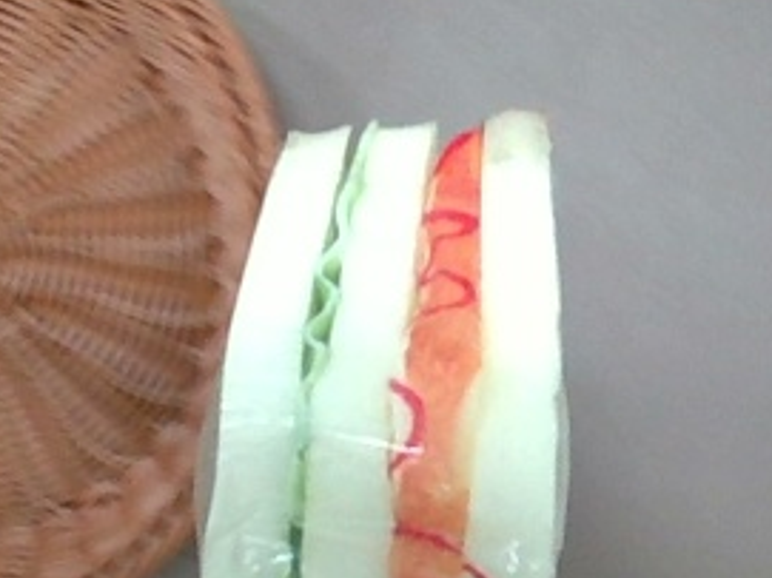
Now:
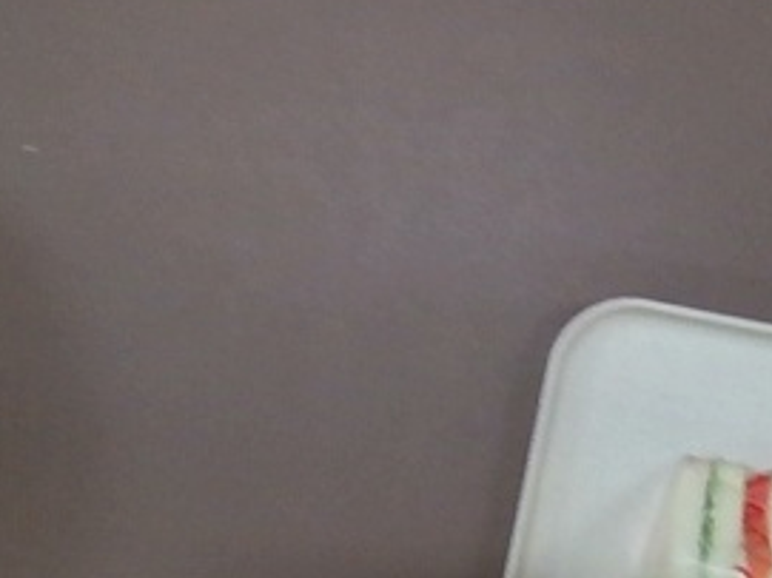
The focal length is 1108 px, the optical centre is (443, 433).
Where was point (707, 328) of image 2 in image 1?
out of view
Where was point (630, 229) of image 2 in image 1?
out of view
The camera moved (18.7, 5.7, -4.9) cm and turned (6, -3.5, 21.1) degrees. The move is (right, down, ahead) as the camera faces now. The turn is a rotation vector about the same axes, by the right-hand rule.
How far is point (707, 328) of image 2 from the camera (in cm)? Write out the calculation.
In image 1: out of view, so can't triangulate
Depth by eye ≈ 45.8 cm
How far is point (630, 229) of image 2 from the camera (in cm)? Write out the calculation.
In image 1: out of view, so can't triangulate
Depth by eye ≈ 46.1 cm
